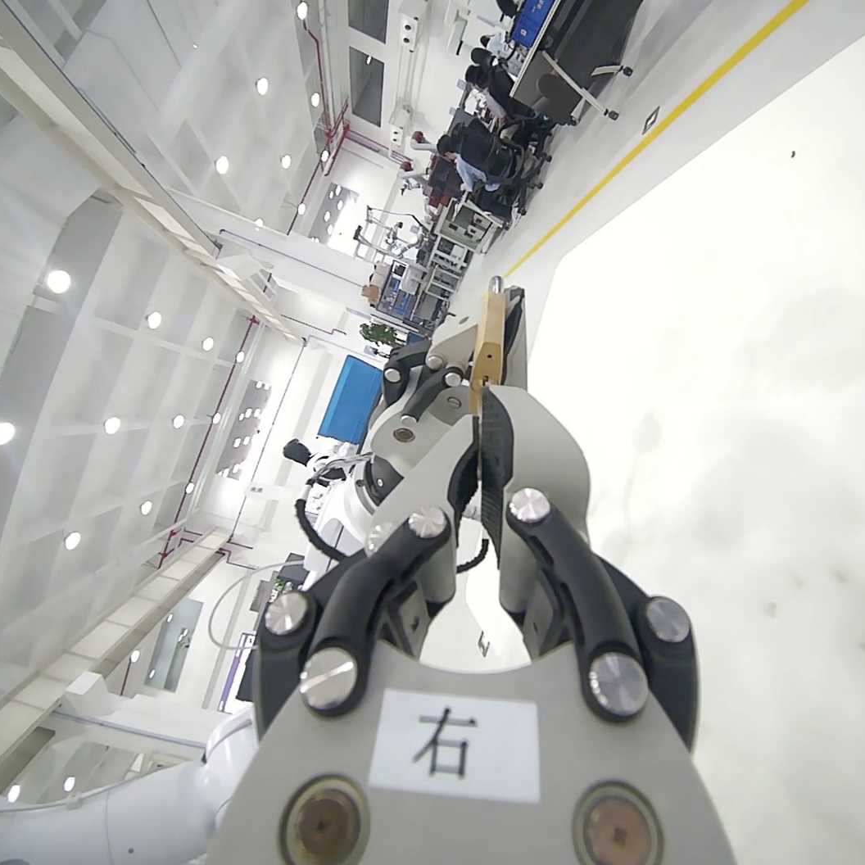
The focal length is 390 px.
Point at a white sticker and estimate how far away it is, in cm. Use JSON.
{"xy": [464, 764], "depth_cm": 5.5}
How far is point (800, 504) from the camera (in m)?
0.203
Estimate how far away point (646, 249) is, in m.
0.422
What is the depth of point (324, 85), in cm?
542.1
